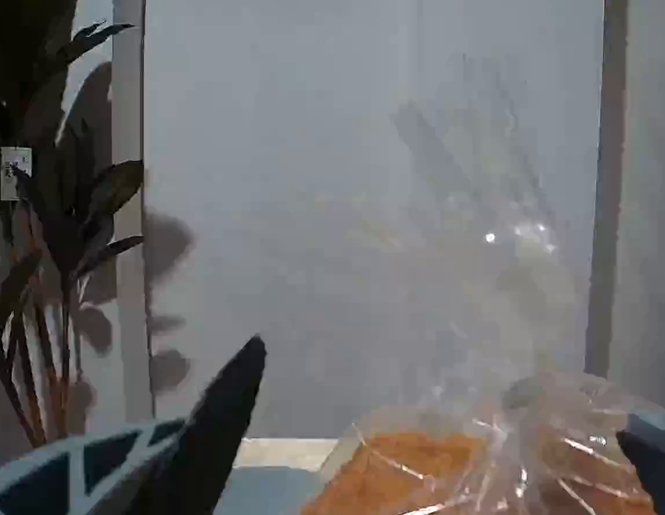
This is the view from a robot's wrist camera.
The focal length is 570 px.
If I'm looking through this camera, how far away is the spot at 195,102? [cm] Approx. 167.8 centimeters.
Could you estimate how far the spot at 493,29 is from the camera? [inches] Approx. 55.5 inches.
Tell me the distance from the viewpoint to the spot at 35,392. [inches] Approx. 59.3 inches.
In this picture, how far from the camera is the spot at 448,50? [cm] Approx. 142.5 centimeters.
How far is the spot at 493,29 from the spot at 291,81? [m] Approx. 0.595 meters.
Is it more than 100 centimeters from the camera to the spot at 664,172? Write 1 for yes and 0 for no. 1
